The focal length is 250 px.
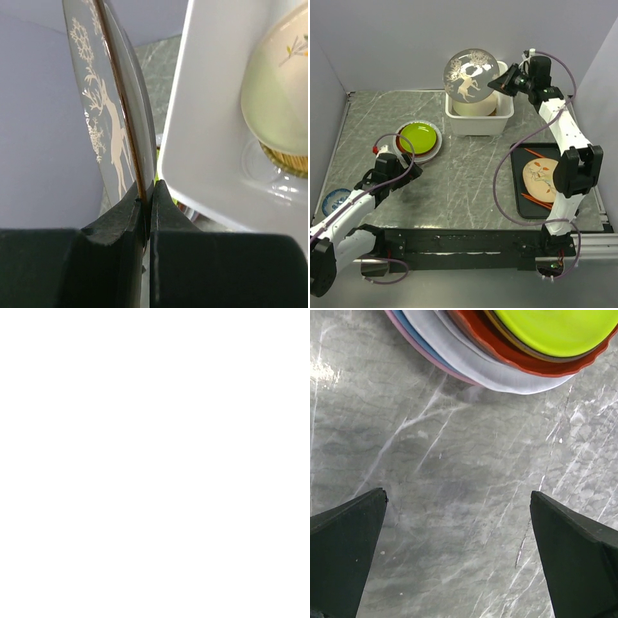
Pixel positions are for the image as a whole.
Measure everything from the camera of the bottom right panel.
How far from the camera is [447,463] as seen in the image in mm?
212

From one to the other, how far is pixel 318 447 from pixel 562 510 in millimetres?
153

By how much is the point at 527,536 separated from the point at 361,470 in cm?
18.8

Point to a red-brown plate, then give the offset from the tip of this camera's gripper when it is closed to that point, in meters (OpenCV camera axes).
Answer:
[532, 366], offset (0.043, -0.075, -0.005)

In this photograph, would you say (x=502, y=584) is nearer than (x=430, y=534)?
No

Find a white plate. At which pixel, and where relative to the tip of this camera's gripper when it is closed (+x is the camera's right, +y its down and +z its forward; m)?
(475, 364), offset (0.011, -0.079, 0.004)

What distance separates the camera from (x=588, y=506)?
321mm

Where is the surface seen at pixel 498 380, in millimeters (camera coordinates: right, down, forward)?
(23, -55, 165)

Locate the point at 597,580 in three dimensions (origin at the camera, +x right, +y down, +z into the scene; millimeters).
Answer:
(39, 33, 71)

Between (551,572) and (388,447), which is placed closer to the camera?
(551,572)

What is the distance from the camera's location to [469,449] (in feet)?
0.72

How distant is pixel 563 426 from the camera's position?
0.27 m

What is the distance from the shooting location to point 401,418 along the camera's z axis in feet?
0.61

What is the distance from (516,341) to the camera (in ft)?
0.44

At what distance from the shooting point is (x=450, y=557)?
0.23 m

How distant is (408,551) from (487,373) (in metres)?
0.15

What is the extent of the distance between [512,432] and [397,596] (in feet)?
0.58

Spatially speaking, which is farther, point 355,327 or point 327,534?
point 355,327

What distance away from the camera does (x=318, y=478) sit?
16.8 cm
